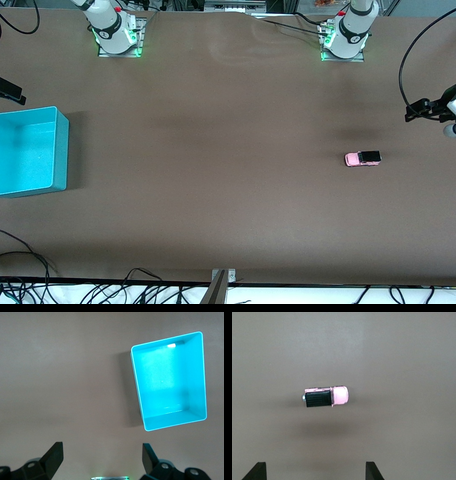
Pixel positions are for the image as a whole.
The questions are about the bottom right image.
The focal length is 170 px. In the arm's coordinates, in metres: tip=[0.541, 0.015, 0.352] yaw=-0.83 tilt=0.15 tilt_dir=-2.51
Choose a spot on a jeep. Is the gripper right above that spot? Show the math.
Jeep: at (326, 397)
Spot straight below the gripper: (325, 396)
Error right in the picture ≈ 0.004 m
Error up in the picture ≈ -0.002 m
Picture right, in the arm's axes = (cos(yaw), sin(yaw)) = (cos(-0.83), sin(-0.83)) = (0.675, -0.738)
Picture up, in the arm's axes = (-sin(yaw), cos(yaw)) = (0.738, 0.675)
Move = error right * picture right + error up * picture up = 0.004 * (0.675, -0.738) + (-0.002) * (0.738, 0.675) = (0.001, -0.004) m
Target = tip + move = (0.541, 0.015) + (0.001, -0.004) = (0.542, 0.011) m
Distance to move = sqrt(0.001^2 + (-0.004)^2) = 0.004 m
Lined up (within 0.02 m)? 0.004 < 0.02, so yes
